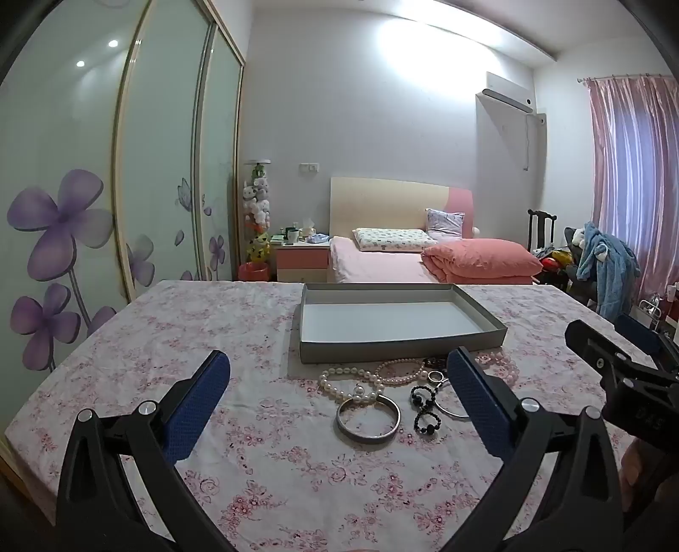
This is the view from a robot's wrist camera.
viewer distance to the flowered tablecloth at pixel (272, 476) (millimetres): 171
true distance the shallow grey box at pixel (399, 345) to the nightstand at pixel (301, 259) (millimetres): 1876
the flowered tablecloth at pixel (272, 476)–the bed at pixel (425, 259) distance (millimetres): 1744
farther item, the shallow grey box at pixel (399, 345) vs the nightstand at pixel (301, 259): nightstand
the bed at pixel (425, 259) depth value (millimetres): 1761
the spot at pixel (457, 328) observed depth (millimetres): 419
